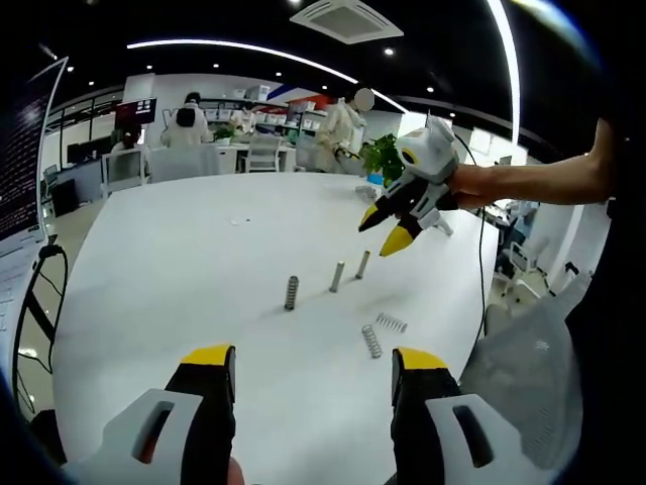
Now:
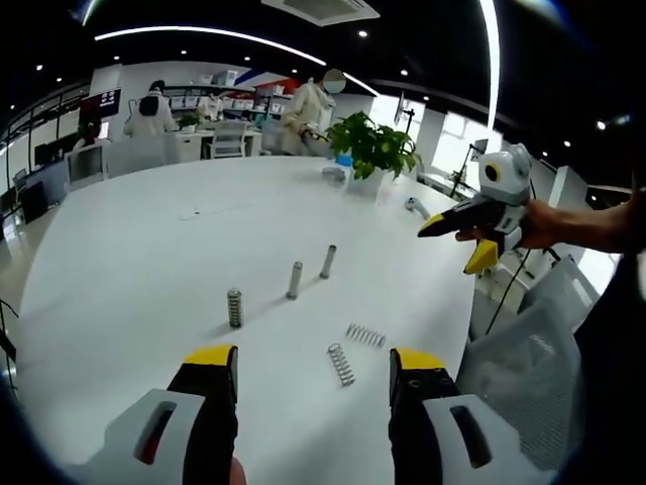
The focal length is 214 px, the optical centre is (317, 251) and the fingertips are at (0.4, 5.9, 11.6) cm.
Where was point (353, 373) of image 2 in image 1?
[381, 350]
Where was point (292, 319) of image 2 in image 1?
[332, 308]
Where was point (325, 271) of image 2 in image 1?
[360, 272]
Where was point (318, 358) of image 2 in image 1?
[353, 338]
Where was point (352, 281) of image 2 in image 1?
[382, 281]
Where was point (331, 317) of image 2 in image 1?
[364, 308]
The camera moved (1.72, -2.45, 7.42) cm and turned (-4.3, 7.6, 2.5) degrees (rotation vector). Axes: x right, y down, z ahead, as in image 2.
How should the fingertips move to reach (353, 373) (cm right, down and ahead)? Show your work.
Match in image 1: (381, 350)
Lens distortion: too large to triangulate
Depth ≈ 21.2 cm
Right of the camera ≈ 4.0 cm
Down from the camera ≈ 13.8 cm
From the fingertips = (right, down, depth) - fingertips = (4.0, 13.8, 21.2) - (0.4, 5.9, 11.6) = (3.6, 7.9, 9.6) cm
Would closing now pinch that exact spot? no
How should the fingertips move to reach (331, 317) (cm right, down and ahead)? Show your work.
Match in image 1: (364, 308)
Lens distortion: small
Without the rotation = (364, 308) rotated by (4.3, -7.6, -2.5) degrees = (336, 289)
Shift in y = 289 - 317 = -28 px
Pixels from centre = 289 - 251 = 38 px
Depth = (focal length × move down - pixels from centre × move ahead) / shift = (214 × (-2.45) - 38 × 7.42) / (-28) = (-524.3 - 281.96) / (-28) = -806.26 / (-28) = 28.8 cm
Right of the camera ≈ 1.9 cm
Down from the camera ≈ 9.2 cm
From the fingertips = (right, down, depth) - fingertips = (1.9, 9.2, 28.8) - (0.4, 5.9, 11.6) = (1.5, 3.3, 17.2) cm
Would closing now pinch that exact spot? no
